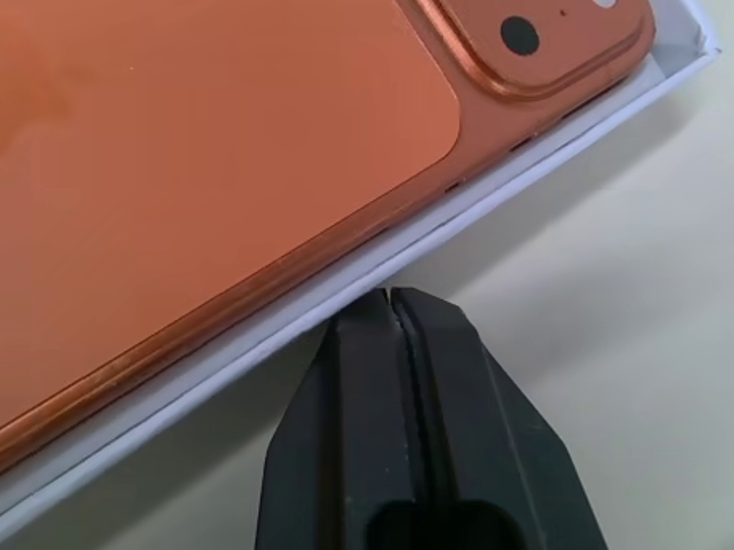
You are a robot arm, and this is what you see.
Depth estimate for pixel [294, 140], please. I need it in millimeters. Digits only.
85
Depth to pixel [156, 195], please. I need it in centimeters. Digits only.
7.9
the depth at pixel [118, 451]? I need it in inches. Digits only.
3.0
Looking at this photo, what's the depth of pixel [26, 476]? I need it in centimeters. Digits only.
7.2
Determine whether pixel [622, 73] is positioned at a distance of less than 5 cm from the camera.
No.
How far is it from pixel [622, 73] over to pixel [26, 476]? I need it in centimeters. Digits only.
10.2
